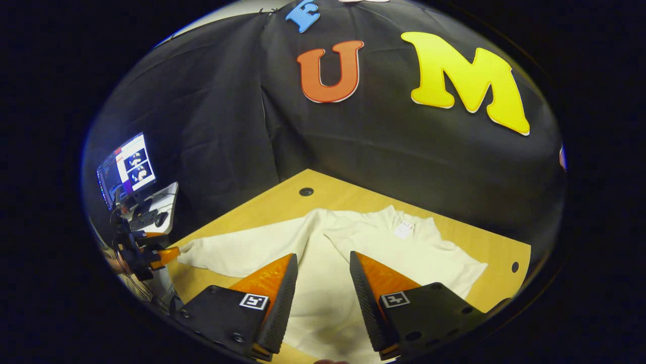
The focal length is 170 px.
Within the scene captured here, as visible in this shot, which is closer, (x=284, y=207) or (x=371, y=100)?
(x=371, y=100)

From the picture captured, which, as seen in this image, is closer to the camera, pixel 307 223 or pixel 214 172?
pixel 307 223

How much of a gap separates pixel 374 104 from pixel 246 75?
70.1 cm

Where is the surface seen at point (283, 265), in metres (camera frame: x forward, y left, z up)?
(0.119, 0.034, -0.076)

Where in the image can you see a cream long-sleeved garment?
(383, 253)

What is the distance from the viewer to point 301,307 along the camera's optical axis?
0.22 metres

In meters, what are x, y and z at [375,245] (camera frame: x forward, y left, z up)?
(0.351, -0.124, -0.162)

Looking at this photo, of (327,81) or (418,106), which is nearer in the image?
(418,106)

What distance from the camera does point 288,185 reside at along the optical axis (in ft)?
2.16

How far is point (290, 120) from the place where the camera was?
0.67 metres

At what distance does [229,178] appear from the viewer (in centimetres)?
80.1

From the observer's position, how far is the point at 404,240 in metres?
0.35

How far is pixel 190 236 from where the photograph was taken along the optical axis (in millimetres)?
400

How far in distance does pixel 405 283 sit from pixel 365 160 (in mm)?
490

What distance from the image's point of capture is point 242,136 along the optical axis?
73.6 cm

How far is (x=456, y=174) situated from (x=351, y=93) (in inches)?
16.47

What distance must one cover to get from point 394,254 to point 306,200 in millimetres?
357

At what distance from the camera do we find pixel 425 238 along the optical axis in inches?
13.52

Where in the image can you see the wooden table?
(252, 212)
